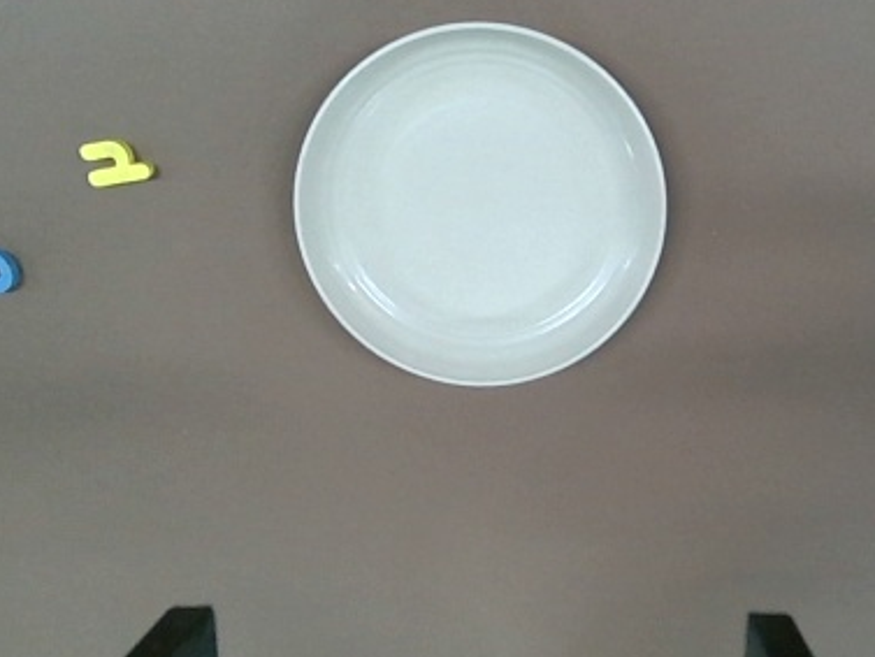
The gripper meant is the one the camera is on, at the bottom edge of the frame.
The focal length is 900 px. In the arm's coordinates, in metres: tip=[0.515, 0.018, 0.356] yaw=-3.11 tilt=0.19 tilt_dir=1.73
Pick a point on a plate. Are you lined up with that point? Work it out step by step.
Plate: at (483, 186)
Spot straight below the gripper: (507, 222)
Offset right in the picture ≈ -0.012 m
Offset up in the picture ≈ 0.020 m
Picture right, in the arm's axes = (cos(yaw), sin(yaw)) = (cos(-3.11), sin(-3.11)) = (-1.000, -0.032)
Picture up, in the arm's axes = (-sin(yaw), cos(yaw)) = (0.032, -1.000)
Move = offset right * picture right + offset up * picture up = -0.012 * (-1.000, -0.032) + 0.020 * (0.032, -1.000) = (0.013, -0.020) m
Target = tip + move = (0.515, 0.018) + (0.013, -0.020) = (0.528, -0.002) m
Distance to move = sqrt(0.013^2 + (-0.020)^2) = 0.024 m
Lined up (within 0.02 m)? 0.024 >= 0.02, so no
